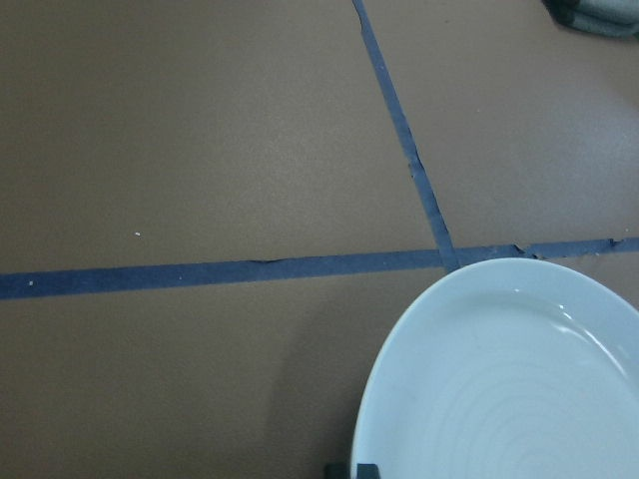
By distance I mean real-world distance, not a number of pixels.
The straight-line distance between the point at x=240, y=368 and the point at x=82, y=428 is 2.2 in.
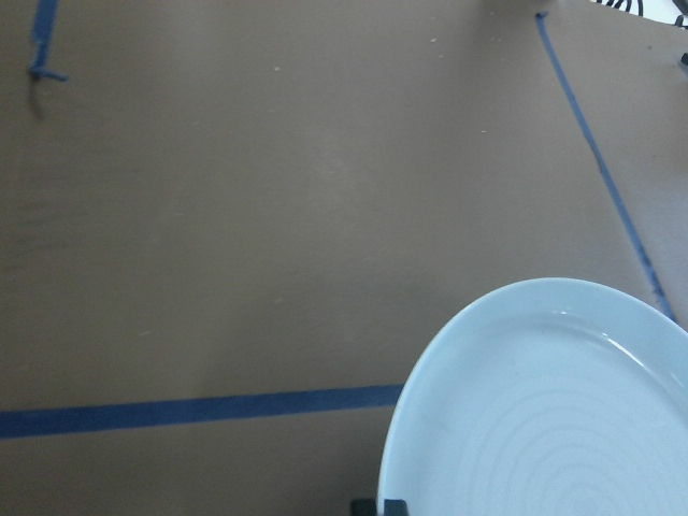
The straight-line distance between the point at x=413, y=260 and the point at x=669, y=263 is 8.4 in.
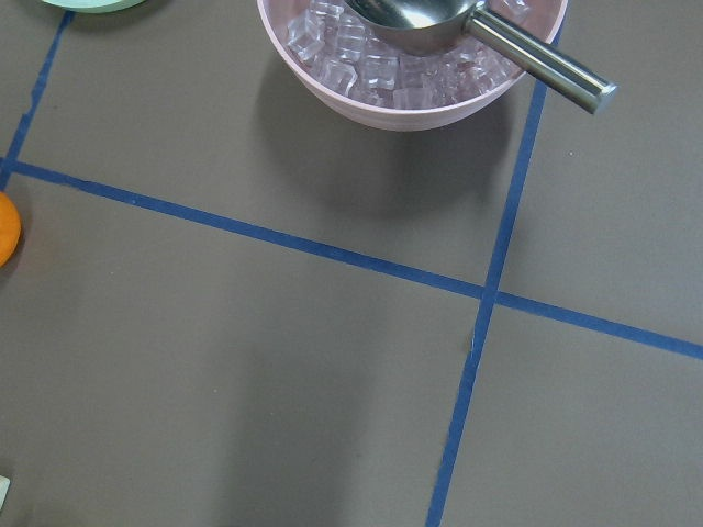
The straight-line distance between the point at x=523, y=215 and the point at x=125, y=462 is 13.8 in.
